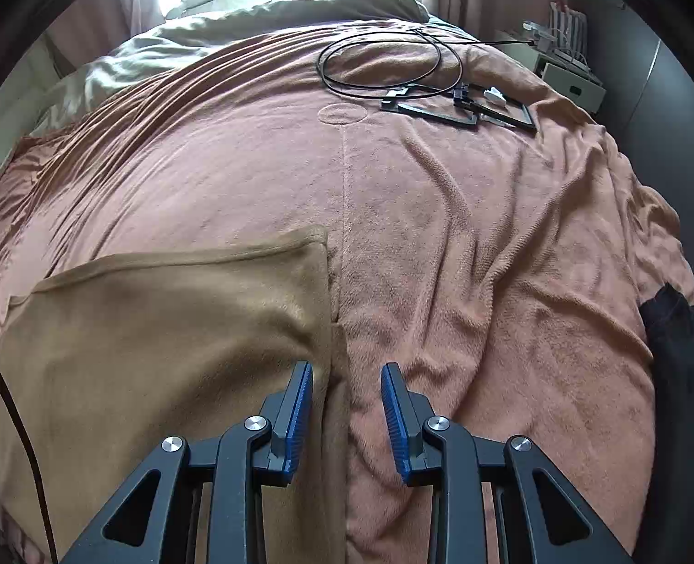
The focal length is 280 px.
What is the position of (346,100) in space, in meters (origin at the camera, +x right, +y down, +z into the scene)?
(0.000, -0.214, 0.294)

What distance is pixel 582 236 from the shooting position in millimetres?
190

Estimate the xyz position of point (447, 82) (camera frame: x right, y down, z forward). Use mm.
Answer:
(133, -271, 306)

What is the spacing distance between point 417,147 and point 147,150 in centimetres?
33.3

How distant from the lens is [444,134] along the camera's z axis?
25.4 centimetres

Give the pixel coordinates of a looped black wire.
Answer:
(387, 58)

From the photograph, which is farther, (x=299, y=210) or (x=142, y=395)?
(x=299, y=210)

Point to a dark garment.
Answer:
(674, 356)

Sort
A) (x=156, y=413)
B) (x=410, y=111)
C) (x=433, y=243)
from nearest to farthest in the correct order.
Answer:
(x=156, y=413) < (x=433, y=243) < (x=410, y=111)

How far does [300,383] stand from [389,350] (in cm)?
7.0

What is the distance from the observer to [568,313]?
157 millimetres

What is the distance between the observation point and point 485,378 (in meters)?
0.148

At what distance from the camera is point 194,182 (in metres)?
0.242

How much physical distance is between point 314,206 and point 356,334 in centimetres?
10.5

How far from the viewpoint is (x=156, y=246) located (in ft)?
0.689

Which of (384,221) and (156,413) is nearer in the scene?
(156,413)

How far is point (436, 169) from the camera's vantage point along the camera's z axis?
0.742 ft

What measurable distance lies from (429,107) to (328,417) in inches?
12.75

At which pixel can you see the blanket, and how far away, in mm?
[487, 264], 179 mm

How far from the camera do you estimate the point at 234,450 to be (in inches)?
2.48
